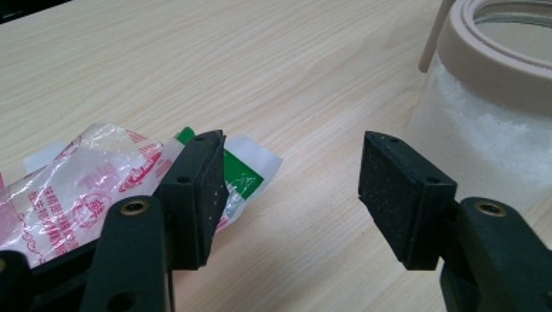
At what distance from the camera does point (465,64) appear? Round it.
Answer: Maybe 5 inches.
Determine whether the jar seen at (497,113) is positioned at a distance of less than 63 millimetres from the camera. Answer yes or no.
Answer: no
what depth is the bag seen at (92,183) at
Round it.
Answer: I'd say 6 inches.
